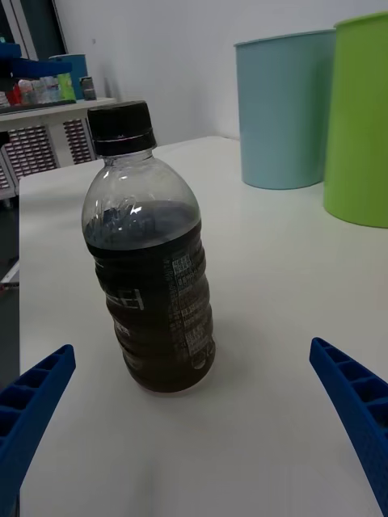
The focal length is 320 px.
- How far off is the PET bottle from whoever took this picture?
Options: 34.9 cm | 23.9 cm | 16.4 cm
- 16.4 cm
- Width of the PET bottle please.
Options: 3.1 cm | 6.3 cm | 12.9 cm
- 6.3 cm
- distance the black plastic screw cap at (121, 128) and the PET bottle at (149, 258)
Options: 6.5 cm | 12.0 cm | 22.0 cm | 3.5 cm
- 6.5 cm
